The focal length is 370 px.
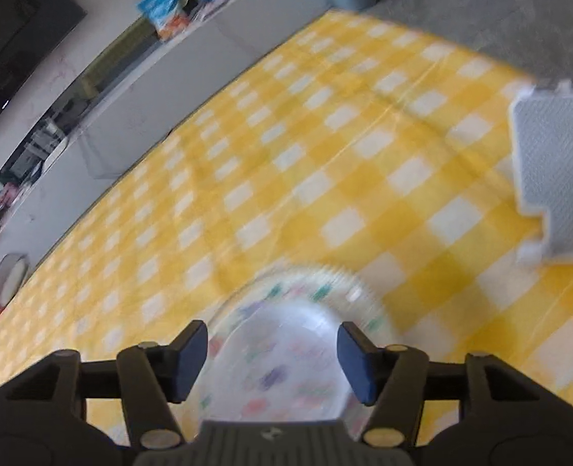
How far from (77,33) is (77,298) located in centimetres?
163.4

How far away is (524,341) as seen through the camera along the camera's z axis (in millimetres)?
171

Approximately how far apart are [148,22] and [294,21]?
2.364 feet

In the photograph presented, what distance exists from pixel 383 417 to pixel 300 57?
0.51 metres

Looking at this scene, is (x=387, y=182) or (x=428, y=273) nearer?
(x=428, y=273)

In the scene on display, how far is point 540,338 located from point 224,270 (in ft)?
0.83

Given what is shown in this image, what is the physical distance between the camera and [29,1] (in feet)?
3.96

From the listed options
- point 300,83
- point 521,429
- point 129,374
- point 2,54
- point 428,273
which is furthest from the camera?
point 2,54

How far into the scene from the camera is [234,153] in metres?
0.43

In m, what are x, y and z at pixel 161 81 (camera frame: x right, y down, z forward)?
(-0.558, -0.685, 1.558)

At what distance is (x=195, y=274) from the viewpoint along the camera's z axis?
13.78 inches

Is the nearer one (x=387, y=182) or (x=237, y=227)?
(x=387, y=182)

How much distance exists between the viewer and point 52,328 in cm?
46.5

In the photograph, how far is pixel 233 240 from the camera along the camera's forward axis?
0.35 metres

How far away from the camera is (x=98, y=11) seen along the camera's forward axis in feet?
4.75

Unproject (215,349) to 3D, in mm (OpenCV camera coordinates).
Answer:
(-51, 84, 263)

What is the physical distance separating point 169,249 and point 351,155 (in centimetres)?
21.5

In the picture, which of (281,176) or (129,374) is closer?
(129,374)

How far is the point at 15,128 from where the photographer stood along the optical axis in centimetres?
161.8

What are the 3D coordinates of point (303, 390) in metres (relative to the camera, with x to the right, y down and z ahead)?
(0.010, 0.092, 0.209)

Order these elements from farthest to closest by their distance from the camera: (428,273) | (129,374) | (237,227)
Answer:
(237,227)
(428,273)
(129,374)

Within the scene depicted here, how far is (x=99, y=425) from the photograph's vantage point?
0.31 metres
